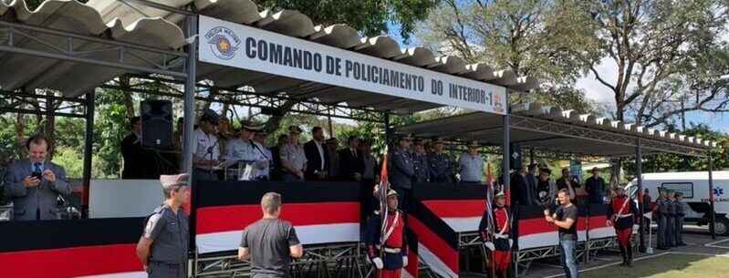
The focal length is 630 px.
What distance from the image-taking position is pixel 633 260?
14.7 metres

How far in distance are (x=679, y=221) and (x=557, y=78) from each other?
10.4m

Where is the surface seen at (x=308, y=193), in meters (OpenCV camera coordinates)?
(-0.71, 0.70, 8.02)

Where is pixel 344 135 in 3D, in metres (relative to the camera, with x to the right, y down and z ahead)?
(-0.81, -0.15, 25.31)

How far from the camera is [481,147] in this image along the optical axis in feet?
65.2

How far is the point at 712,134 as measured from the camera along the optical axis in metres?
34.8

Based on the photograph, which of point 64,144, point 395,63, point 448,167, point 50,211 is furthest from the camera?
point 64,144

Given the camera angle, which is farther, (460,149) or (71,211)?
(460,149)

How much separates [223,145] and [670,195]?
15.2m

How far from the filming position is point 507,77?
427 inches

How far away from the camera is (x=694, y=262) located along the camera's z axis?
13977 mm

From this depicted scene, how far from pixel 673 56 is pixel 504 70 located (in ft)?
71.8

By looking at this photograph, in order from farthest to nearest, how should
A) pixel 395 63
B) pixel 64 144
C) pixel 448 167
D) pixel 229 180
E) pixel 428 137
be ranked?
1. pixel 64 144
2. pixel 428 137
3. pixel 448 167
4. pixel 395 63
5. pixel 229 180

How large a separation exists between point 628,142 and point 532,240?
639 cm

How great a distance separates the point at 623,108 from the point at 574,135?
63.8 feet

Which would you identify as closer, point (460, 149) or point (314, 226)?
point (314, 226)

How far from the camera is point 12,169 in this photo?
5.60 meters

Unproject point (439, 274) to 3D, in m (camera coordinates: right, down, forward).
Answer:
(1.12, 2.03, 9.34)

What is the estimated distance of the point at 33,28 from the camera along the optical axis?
560cm

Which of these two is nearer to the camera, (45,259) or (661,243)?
(45,259)

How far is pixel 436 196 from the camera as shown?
32.8ft

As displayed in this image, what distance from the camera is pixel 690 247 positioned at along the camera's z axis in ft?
58.5

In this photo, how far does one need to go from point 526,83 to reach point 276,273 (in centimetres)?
758
